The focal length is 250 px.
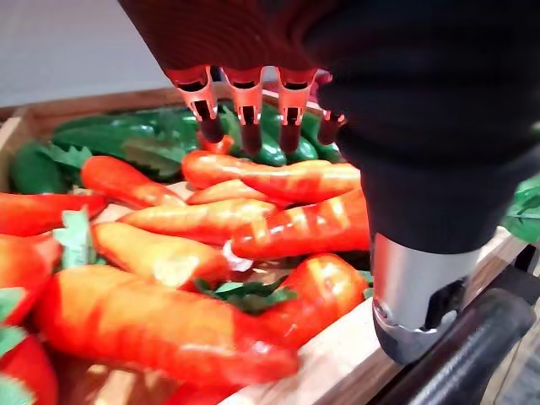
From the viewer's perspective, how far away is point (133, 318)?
118 millimetres

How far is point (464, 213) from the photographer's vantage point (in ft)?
0.19

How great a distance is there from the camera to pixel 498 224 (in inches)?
2.47

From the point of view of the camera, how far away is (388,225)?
0.229 ft

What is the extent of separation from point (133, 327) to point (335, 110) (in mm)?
123

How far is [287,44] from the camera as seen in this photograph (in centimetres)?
6.4

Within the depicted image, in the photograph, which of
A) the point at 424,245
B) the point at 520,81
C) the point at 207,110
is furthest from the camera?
the point at 207,110

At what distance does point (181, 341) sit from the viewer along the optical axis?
10.9 centimetres

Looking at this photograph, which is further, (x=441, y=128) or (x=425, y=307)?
(x=425, y=307)

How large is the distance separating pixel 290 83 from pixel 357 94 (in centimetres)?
8.0

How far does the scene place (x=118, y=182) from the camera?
0.27 m

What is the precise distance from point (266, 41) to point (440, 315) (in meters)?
0.10

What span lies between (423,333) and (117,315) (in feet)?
0.42

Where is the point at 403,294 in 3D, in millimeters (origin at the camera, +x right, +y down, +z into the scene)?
(38, 25, 76)

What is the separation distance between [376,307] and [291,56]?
9.0 cm

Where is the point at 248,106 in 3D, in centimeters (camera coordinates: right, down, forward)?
(-1.6, -5.9, 14.5)

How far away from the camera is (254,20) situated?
2.80 inches

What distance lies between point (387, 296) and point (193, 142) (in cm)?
28.9

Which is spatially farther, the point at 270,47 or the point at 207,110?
the point at 207,110

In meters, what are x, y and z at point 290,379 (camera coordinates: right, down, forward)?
(0.006, 0.073, 0.110)

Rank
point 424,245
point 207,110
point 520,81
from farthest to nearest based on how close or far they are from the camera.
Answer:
1. point 207,110
2. point 424,245
3. point 520,81

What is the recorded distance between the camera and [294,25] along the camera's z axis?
5.5 cm

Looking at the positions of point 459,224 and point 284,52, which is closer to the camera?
point 459,224
